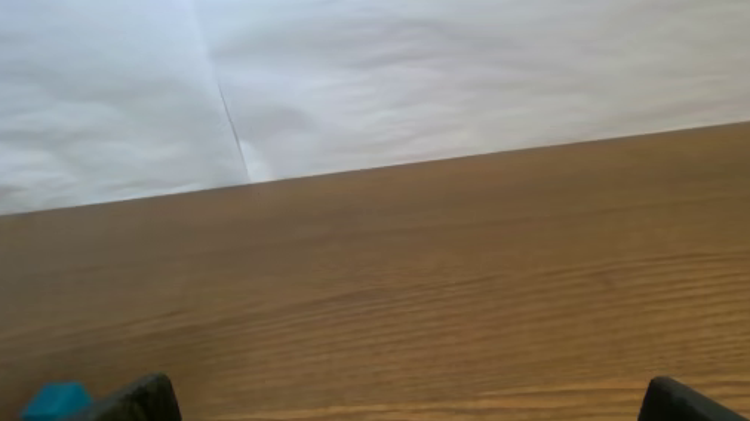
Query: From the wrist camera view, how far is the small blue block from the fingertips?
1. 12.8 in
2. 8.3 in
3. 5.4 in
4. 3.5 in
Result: 1
